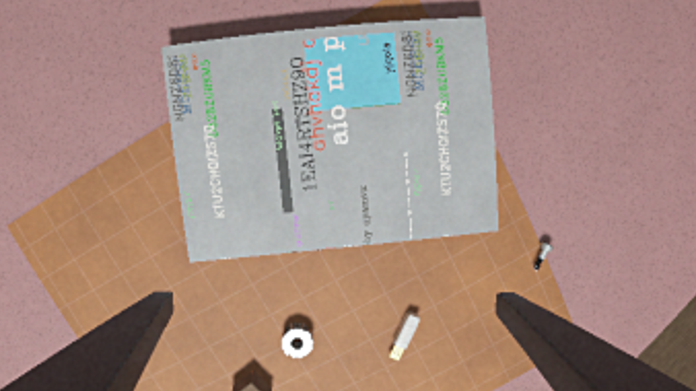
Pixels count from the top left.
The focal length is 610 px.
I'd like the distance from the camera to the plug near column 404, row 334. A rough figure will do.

49 cm

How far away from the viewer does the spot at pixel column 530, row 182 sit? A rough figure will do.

49 cm

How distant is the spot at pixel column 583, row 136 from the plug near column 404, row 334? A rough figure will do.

22 cm

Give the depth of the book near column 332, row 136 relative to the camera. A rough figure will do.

44 cm

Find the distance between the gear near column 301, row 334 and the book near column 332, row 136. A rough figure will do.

16 cm

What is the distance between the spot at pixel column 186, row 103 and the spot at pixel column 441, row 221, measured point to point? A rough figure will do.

21 cm

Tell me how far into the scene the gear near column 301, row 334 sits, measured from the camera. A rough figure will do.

48 cm

